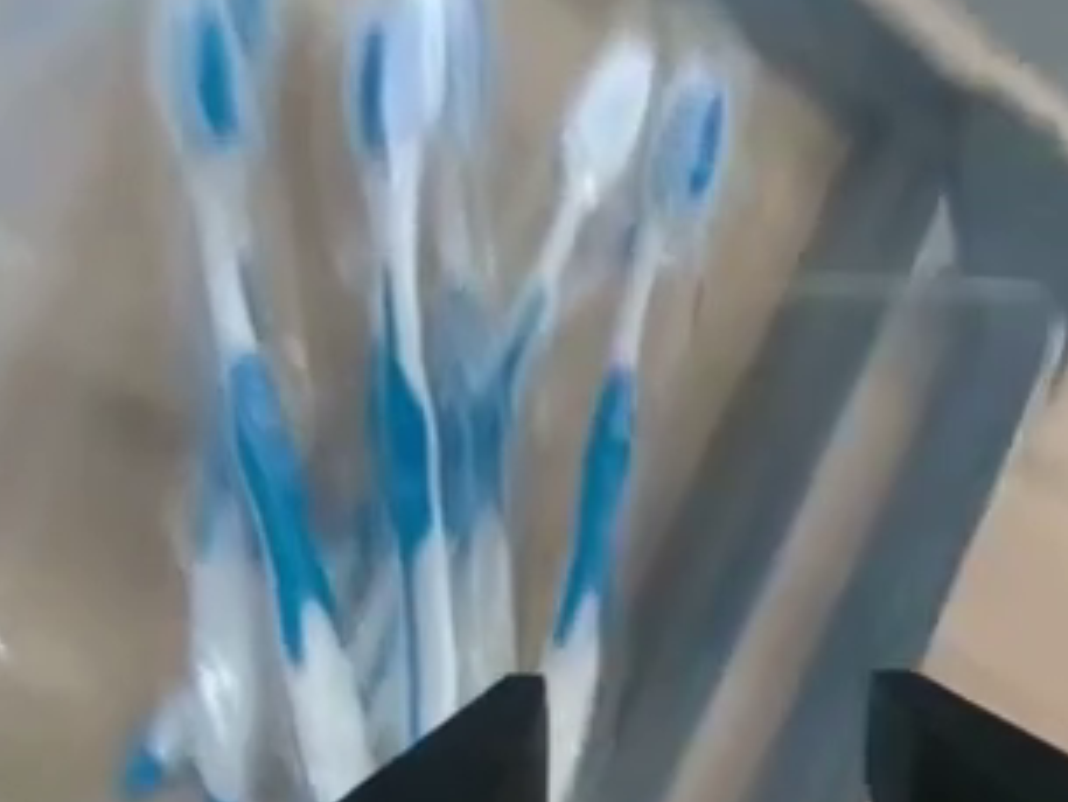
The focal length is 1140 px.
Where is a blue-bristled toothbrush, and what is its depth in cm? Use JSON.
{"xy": [604, 124], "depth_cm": 25.3}
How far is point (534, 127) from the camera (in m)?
0.248
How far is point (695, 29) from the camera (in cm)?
26.3
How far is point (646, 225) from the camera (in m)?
0.261
